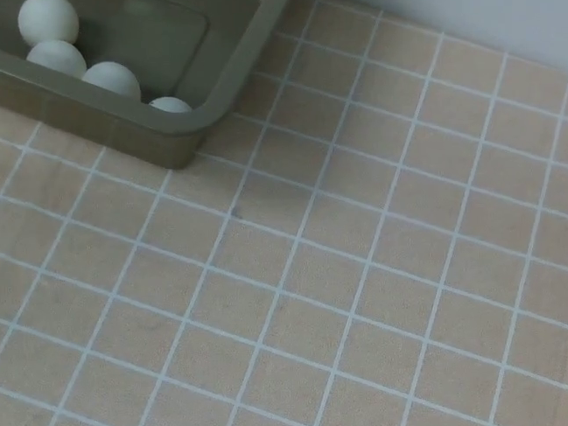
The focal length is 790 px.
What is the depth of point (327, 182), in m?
0.532
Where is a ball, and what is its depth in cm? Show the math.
Pixel: (48, 17)
Edges: (17, 20), (77, 16)
Apparent size = √((77 - 17)² + (20 - 16)²) = 60 px
Actual size ≈ 4.0 cm
Depth = focal length · actual size / apparent size = 790 · 4.0 / 60 = 52.7 cm
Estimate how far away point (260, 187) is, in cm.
52.7
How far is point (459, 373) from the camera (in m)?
0.481
